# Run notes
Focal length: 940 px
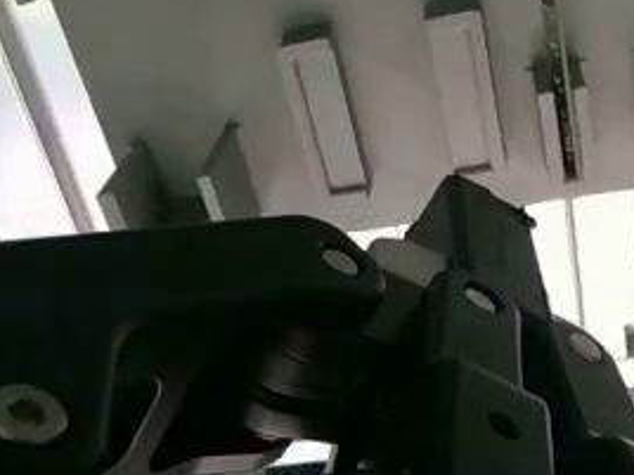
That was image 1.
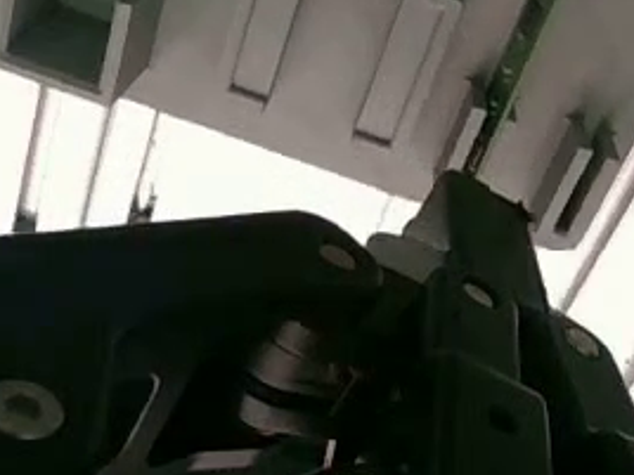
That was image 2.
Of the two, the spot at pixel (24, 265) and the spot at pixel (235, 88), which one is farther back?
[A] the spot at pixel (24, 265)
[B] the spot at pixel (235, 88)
B
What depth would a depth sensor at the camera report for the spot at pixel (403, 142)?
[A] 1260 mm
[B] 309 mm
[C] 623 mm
B
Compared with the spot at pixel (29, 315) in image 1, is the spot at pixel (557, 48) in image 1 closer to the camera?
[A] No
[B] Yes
A
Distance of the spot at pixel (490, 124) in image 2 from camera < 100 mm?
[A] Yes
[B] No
B
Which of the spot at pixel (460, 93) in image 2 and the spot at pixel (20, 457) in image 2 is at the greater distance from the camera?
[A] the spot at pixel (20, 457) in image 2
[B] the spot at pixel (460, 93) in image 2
B
